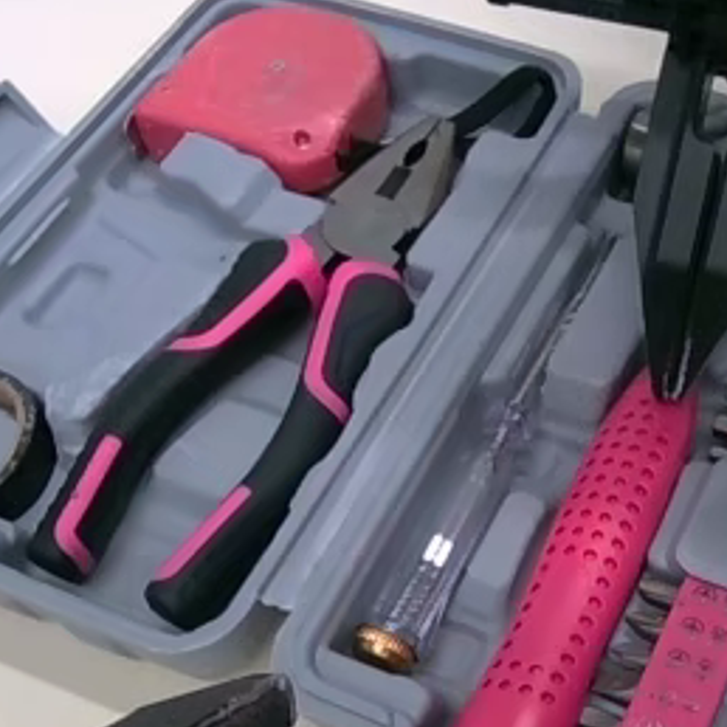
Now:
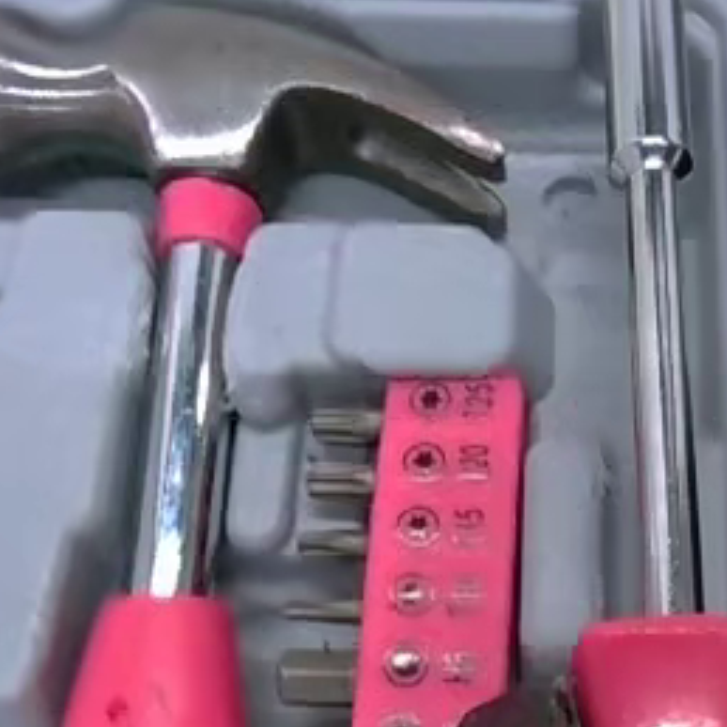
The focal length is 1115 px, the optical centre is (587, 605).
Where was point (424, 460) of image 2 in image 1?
out of view
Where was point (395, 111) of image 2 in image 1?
out of view
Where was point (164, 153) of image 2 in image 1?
out of view
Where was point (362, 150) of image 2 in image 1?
out of view
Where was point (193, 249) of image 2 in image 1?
out of view
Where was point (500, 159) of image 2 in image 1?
out of view
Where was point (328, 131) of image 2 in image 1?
out of view
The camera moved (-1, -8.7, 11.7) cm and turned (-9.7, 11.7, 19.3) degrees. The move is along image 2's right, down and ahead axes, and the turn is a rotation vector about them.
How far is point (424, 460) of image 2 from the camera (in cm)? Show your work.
Same point in image 1: out of view, so can't triangulate
Estimated depth ≈ 12.1 cm
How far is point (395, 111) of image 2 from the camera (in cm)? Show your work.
Same point in image 1: out of view, so can't triangulate
Estimated depth ≈ 13.6 cm
